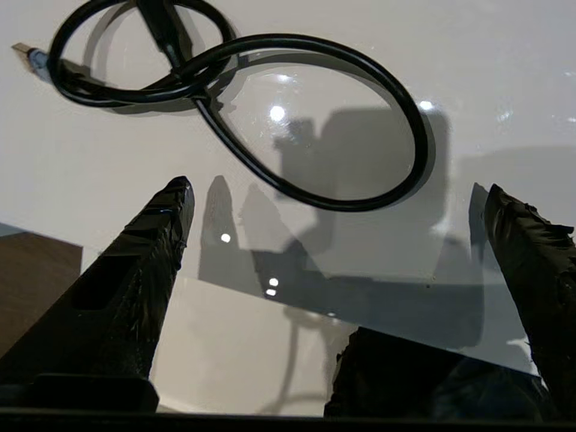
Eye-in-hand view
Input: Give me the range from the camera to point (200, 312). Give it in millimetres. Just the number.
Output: 315
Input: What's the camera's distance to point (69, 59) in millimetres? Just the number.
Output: 161
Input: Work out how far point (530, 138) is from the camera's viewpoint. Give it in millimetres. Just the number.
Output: 125
